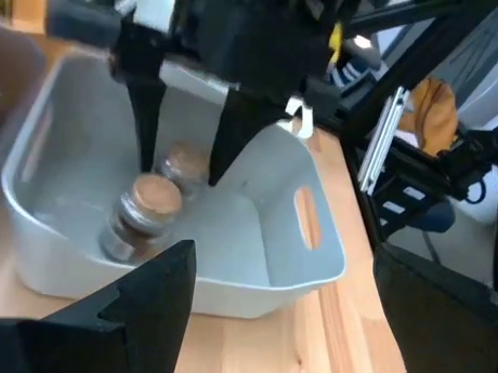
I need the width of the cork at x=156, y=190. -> 31 millimeters
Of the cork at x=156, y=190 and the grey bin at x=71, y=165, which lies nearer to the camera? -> the cork
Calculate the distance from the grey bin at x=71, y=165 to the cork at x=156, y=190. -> 93 millimeters
